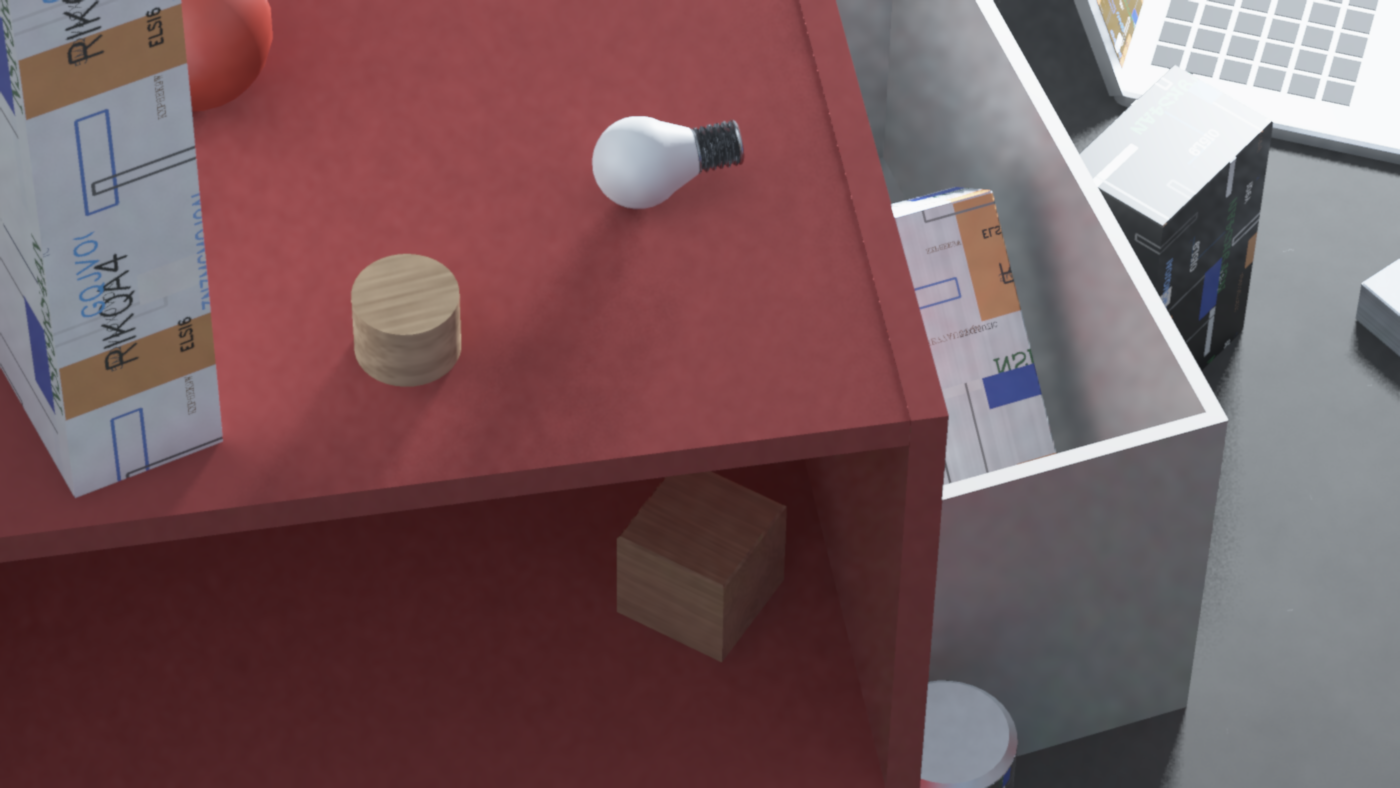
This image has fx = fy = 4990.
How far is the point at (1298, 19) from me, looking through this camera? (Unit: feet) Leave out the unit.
9.0
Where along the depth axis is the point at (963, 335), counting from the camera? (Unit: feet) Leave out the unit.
8.0
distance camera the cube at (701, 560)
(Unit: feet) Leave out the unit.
6.2
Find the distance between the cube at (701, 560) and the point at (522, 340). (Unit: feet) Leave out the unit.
0.6
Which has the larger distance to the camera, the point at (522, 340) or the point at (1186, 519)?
point at (1186, 519)
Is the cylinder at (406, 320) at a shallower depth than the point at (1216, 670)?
Yes.
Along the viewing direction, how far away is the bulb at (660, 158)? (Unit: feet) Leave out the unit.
5.8
